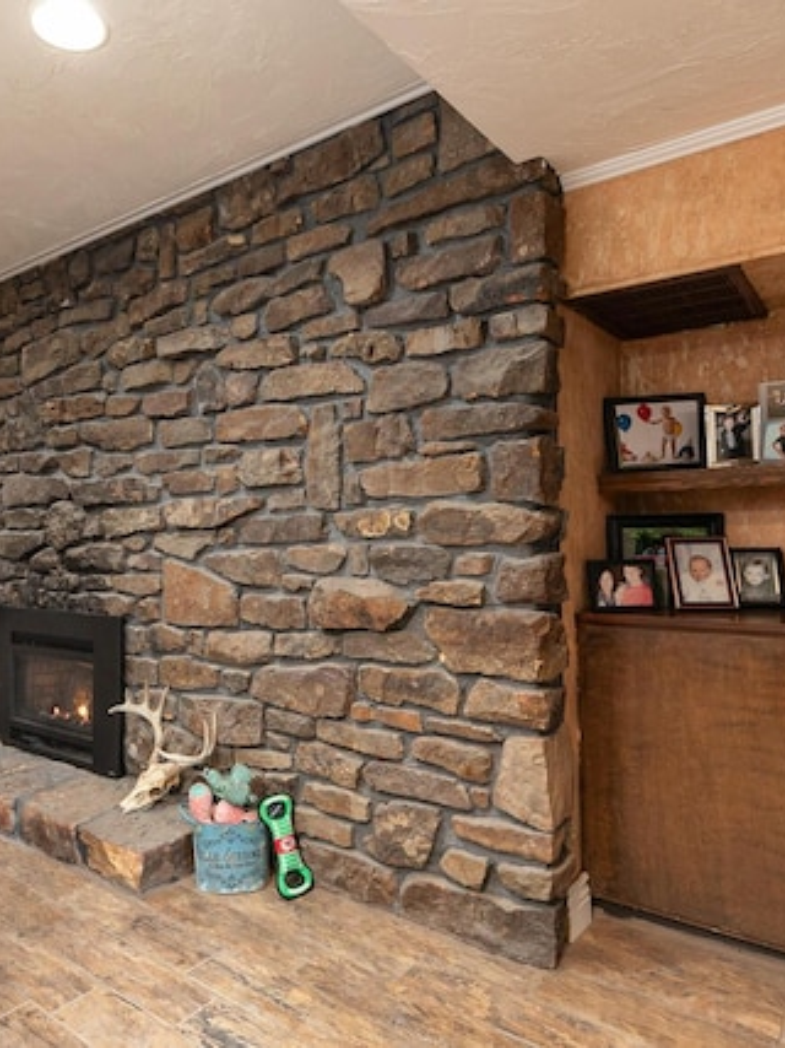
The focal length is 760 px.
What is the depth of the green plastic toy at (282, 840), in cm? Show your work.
Opposite edges: (272, 794), (299, 898)
True span ≈ 35.3 cm
Apparent span = √((299 - 272)² + (898 - 794)²) = 107 px
Depth = focal length · true span / apparent span = 760 · 35.3 / 107 = 250.7 cm
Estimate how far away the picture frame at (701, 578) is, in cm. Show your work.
Opposite edges: (701, 538), (701, 609)
True span ≈ 22.2 cm
Apparent span = 609 - 538 = 71 px
Depth = focal length · true span / apparent span = 760 · 22.2 / 71 = 237.6 cm
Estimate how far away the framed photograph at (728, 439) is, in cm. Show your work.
Opposite edges: (731, 403), (731, 465)
True span ≈ 18.9 cm
Apparent span = 465 - 403 = 62 px
Depth = focal length · true span / apparent span = 760 · 18.9 / 62 = 231.7 cm
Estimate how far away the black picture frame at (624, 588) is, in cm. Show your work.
Opposite edges: (587, 586), (662, 586)
True span ≈ 23.3 cm
Apparent span = 662 - 587 = 75 px
Depth = focal length · true span / apparent span = 760 · 23.3 / 75 = 236.1 cm
